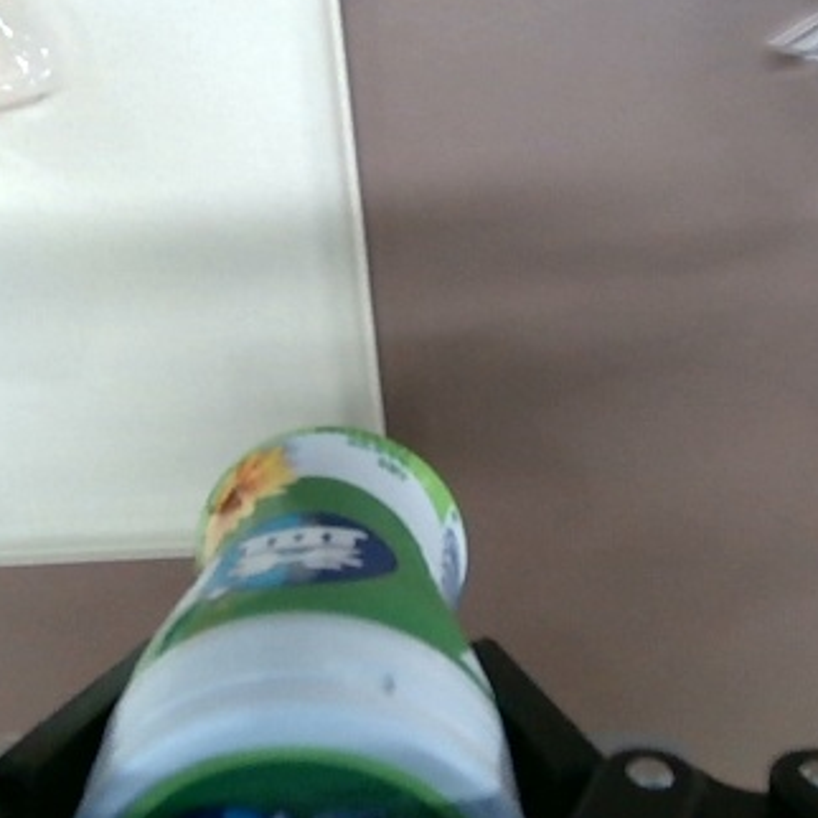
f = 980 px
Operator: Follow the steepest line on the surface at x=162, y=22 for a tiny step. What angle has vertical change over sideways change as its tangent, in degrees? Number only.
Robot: 0
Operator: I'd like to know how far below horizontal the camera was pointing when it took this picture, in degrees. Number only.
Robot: 68
